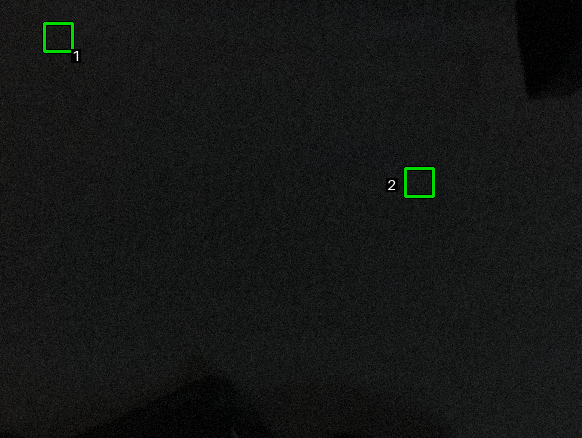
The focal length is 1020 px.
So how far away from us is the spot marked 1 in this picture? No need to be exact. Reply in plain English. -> Approximately 15 in.
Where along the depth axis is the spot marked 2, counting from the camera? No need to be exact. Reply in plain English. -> Its depth is about 19 in.
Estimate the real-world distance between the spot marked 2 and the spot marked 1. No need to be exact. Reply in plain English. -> Close to 7 in.
